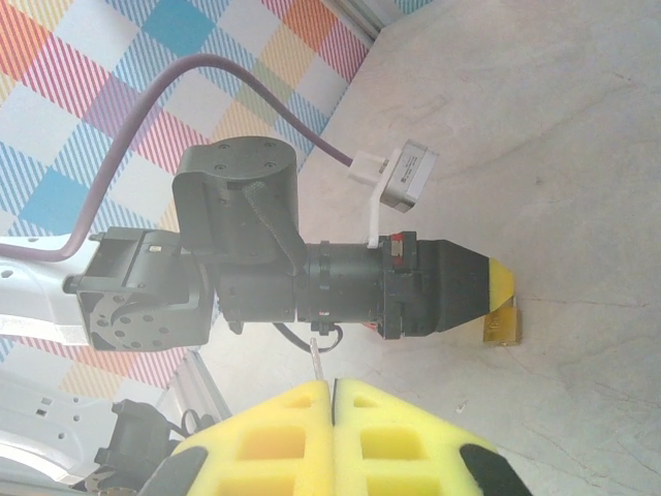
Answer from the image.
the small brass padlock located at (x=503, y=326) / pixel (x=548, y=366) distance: 37 mm
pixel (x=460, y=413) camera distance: 282 mm
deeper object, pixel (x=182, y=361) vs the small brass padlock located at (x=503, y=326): pixel (x=182, y=361)
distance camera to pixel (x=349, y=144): 645 mm
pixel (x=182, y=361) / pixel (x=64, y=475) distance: 384 mm
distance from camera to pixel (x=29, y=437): 340 mm
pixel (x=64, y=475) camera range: 363 mm
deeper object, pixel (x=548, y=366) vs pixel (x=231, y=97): pixel (x=231, y=97)
